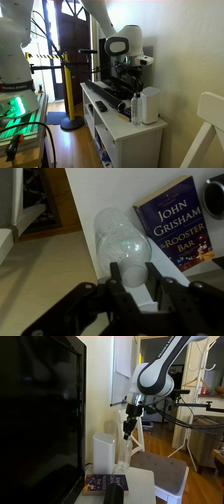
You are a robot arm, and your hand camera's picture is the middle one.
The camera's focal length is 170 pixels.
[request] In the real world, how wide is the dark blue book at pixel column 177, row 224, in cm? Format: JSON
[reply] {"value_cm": 10.5}
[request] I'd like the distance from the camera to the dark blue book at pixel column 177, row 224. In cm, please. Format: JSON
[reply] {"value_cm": 33.4}
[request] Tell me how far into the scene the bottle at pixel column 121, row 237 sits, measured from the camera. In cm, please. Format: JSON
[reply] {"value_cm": 18.9}
